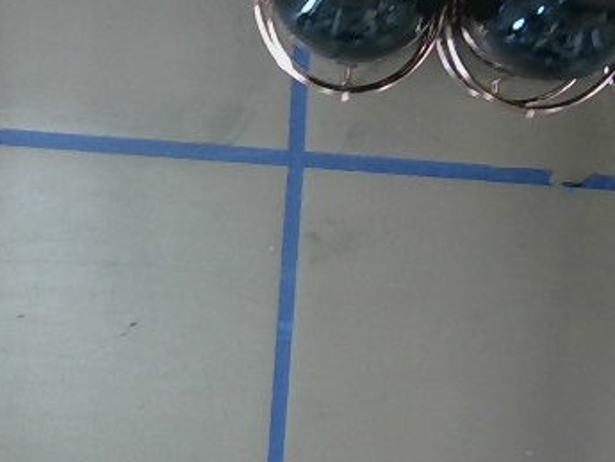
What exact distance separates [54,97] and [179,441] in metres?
0.22

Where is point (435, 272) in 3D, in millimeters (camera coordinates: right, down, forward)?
(78, 25, 501)

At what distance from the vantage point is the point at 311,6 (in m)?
0.31

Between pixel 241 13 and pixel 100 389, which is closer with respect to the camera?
pixel 241 13

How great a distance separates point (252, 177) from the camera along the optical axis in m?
0.50

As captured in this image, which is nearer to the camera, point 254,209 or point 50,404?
point 254,209

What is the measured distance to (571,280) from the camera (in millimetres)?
496

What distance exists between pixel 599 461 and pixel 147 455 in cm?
28.6

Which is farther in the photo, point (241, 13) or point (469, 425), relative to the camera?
point (469, 425)

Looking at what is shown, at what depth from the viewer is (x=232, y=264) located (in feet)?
1.67

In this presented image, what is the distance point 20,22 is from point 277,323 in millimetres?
232

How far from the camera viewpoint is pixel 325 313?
512 mm

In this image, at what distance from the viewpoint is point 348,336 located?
51.4 cm

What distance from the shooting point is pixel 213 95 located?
19.31 inches

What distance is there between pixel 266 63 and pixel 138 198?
112 mm

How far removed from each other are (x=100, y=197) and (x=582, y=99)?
0.29 metres

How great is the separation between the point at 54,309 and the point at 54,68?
0.14 metres

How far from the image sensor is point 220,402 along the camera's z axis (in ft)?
1.73

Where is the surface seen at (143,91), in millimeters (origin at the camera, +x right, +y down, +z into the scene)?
(-96, -82, 493)

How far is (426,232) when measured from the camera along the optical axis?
0.50m

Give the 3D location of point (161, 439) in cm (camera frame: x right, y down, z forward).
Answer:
(-9.0, 13.0, 53.6)
